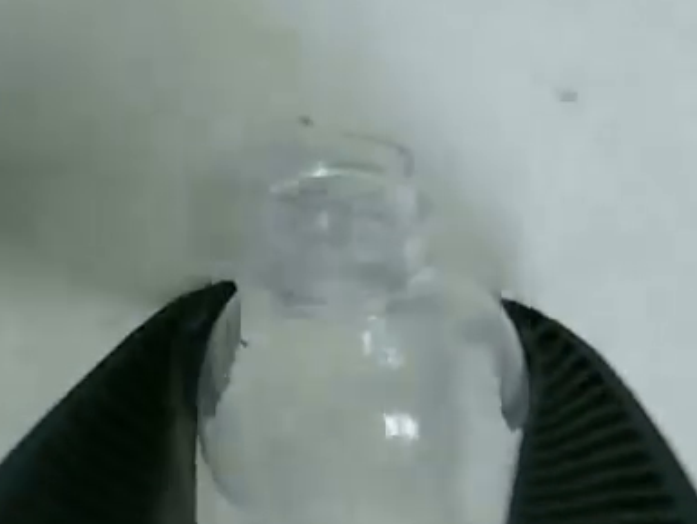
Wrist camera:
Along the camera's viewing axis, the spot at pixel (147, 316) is 129 millimeters out.
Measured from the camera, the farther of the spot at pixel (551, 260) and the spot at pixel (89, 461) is the spot at pixel (551, 260).
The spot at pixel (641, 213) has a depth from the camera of 119 millimeters.
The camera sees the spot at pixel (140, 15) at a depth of 109 millimeters.
